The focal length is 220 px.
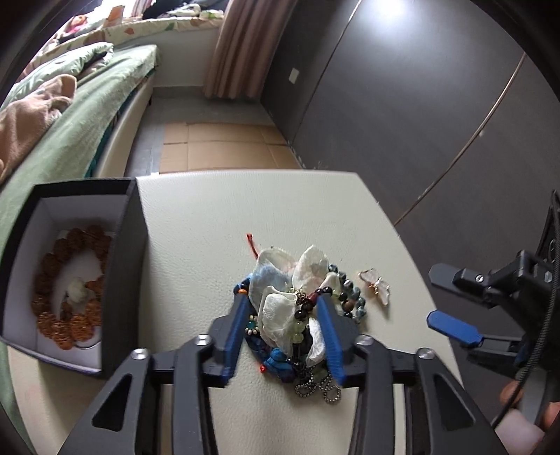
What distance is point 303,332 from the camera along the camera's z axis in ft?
0.427

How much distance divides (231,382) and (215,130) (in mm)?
1193

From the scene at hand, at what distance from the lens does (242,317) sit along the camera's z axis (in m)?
0.098

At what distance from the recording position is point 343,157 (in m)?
0.774

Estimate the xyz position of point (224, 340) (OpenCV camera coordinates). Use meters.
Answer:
(-0.023, 0.039, 0.079)

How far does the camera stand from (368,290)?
18.8 cm

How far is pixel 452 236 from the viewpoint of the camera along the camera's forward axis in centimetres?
43.1

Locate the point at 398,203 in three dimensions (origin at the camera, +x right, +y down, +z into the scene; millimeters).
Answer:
(357, -120, 582)

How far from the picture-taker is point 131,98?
56.7 centimetres

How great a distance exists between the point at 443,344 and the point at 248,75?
1.649 m

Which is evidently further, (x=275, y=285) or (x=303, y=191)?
(x=303, y=191)

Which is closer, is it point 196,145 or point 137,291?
point 137,291

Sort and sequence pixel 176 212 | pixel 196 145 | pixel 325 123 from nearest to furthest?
pixel 176 212
pixel 325 123
pixel 196 145

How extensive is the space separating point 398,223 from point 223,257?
596 mm

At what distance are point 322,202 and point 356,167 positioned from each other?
1.918 feet

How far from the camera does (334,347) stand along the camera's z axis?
0.076 meters

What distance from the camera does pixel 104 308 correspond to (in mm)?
67
